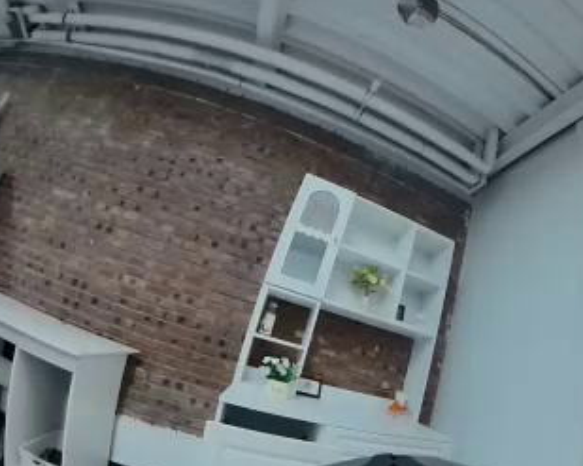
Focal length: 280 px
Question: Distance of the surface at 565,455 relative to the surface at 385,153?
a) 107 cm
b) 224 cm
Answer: b)

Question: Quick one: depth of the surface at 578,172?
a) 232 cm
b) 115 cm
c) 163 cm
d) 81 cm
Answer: b)

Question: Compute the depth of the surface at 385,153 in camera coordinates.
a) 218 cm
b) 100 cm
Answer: a)

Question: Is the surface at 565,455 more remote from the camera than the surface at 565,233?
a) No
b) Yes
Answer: a)

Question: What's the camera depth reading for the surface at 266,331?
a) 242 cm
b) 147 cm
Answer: b)

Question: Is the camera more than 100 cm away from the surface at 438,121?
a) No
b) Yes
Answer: b)

